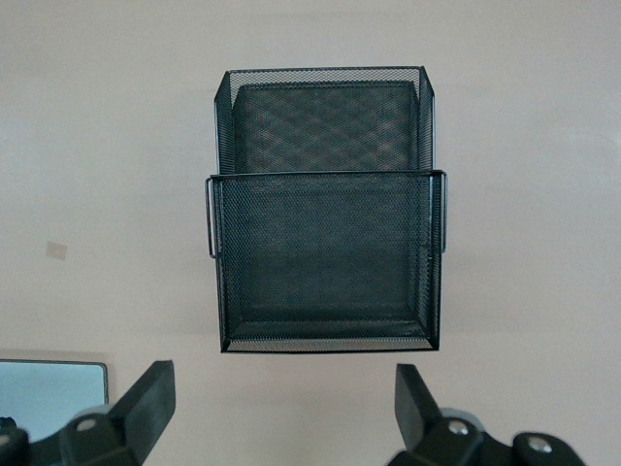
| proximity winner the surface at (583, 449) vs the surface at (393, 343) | surface at (393, 343) |
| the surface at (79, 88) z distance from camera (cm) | 54.1 |
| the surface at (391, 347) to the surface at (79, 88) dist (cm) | 55.9 |
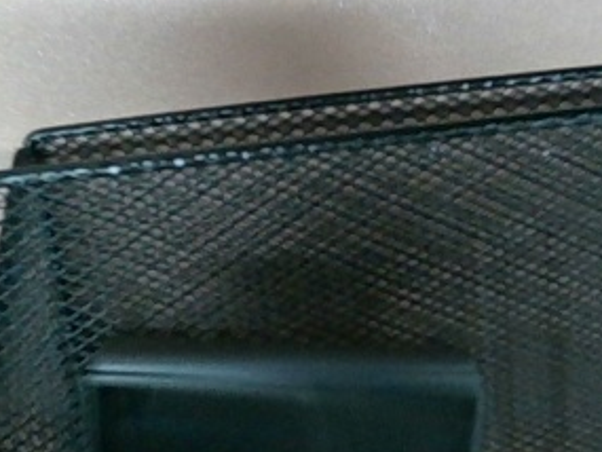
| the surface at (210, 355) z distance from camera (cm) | 16.3 |
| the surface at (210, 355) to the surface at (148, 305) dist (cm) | 7.3 |
